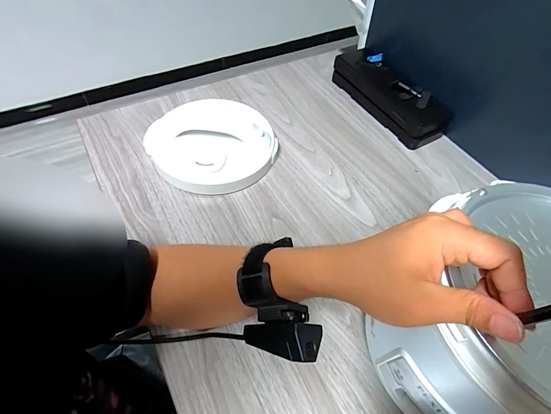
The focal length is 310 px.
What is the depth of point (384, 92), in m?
0.592
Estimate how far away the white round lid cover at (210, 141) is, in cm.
52.3
